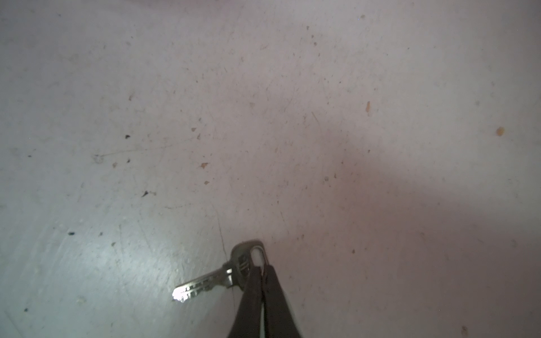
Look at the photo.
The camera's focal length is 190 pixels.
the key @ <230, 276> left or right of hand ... left
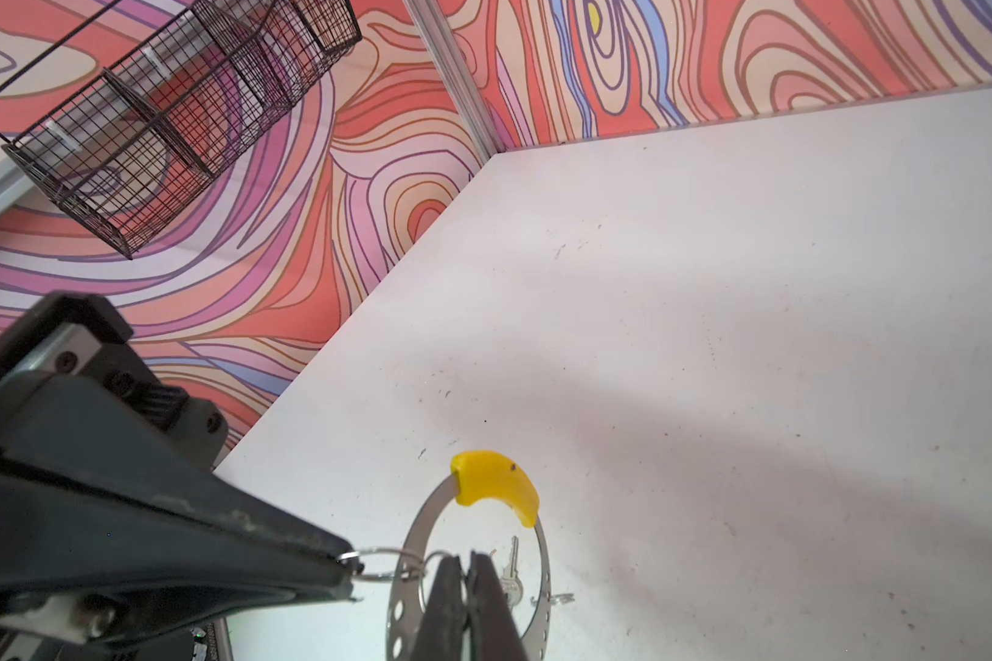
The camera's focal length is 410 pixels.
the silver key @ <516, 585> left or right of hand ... right
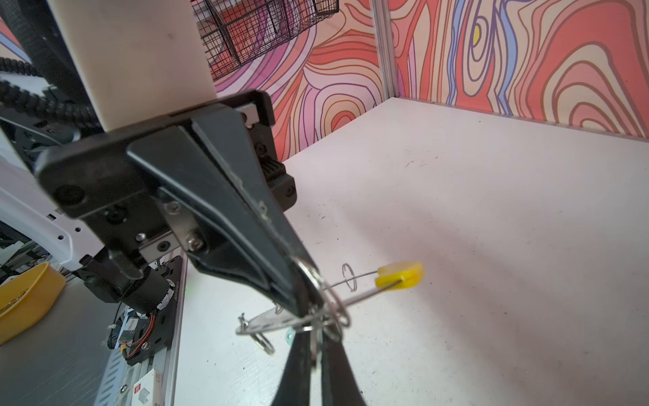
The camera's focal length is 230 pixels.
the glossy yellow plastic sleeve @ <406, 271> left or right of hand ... right
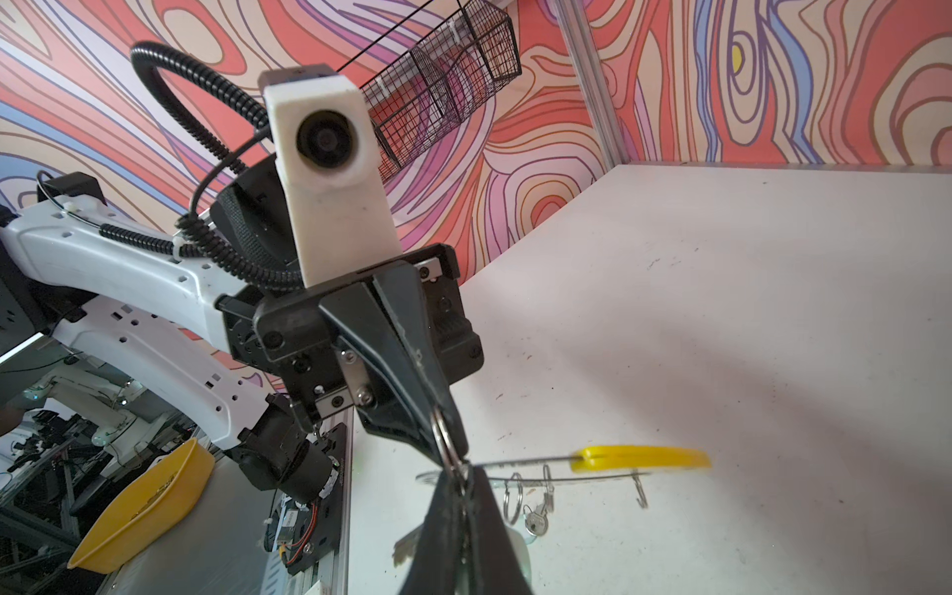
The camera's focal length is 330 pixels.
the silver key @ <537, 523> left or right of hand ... right
